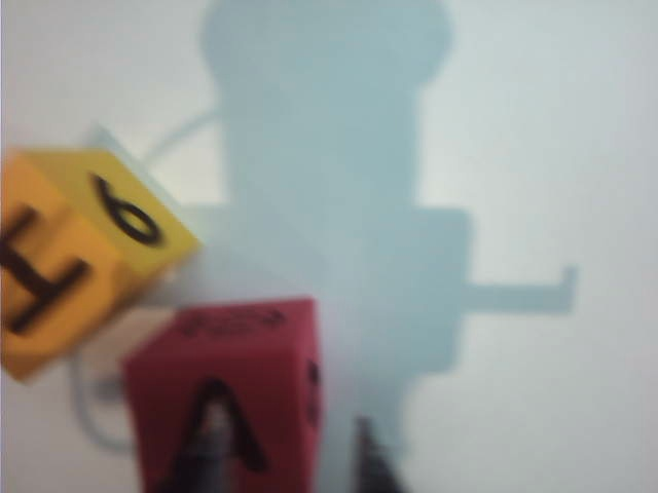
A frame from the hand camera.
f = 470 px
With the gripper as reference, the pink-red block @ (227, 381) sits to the left.
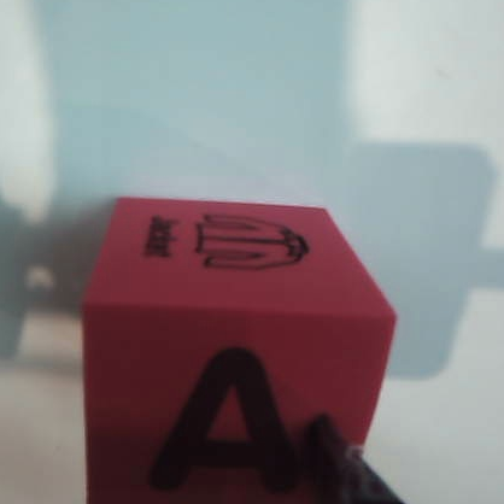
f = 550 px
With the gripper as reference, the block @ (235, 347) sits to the right.
